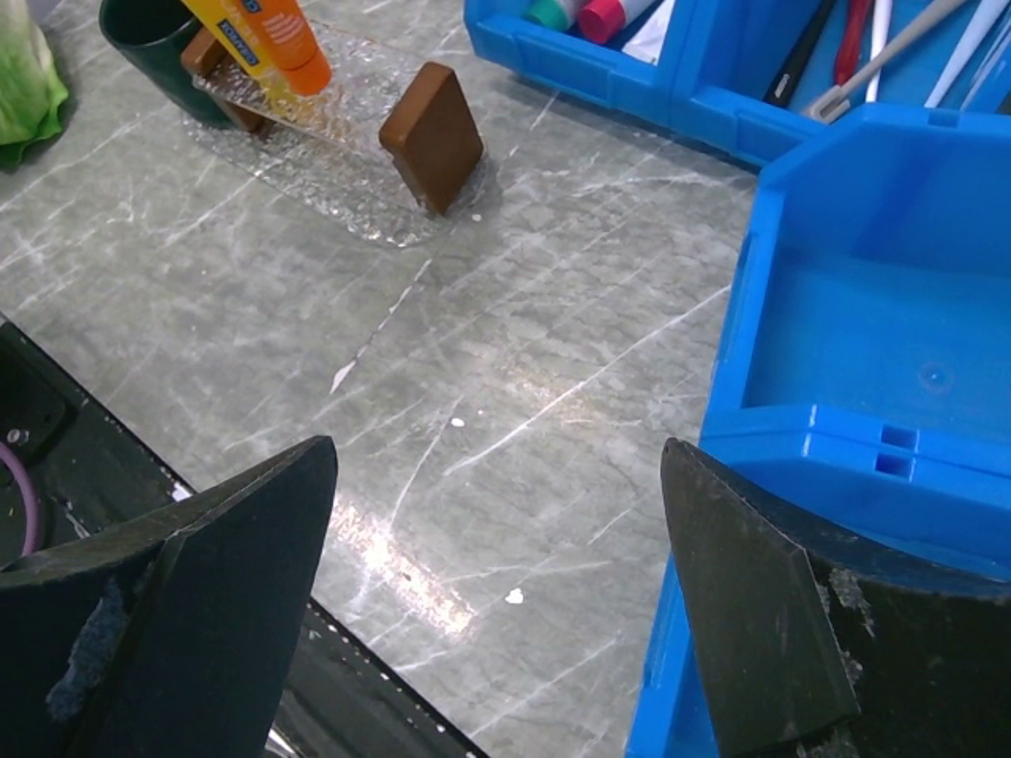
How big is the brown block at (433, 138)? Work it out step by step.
Physical span ≈ 6.3 cm
Endpoints: (404, 181), (463, 97)
Span in the image = √((463 − 404)² + (181 − 97)²) = 103 px
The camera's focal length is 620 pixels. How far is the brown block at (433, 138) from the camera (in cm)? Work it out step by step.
Distance from the camera = focal length × physical span ÷ span in the image = 620 × 6.3 ÷ 103 = 37.9 cm
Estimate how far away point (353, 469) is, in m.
0.385
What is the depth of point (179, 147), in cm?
50.2
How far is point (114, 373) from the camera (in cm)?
44.6
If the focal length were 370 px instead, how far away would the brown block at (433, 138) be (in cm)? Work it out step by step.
Distance from the camera = focal length × physical span ÷ span in the image = 370 × 6.3 ÷ 103 = 22.6 cm
